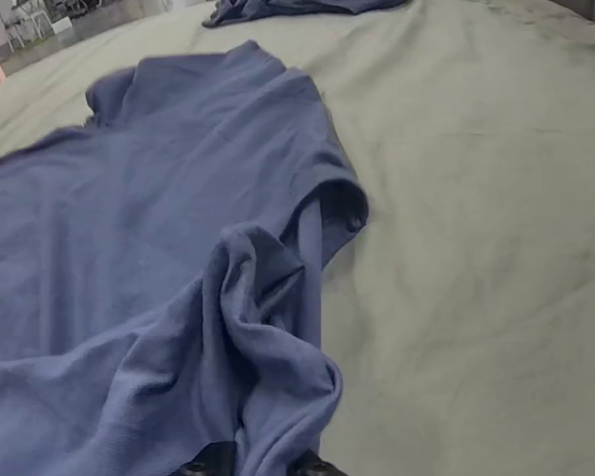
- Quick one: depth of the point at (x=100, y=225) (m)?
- 0.218 metres
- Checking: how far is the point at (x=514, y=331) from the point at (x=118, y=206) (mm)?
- 241 millimetres
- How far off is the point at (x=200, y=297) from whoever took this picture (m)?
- 0.122 metres
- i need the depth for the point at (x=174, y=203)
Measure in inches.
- 8.6 inches
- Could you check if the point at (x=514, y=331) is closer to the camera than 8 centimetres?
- no
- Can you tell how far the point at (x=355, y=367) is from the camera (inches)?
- 5.9 inches
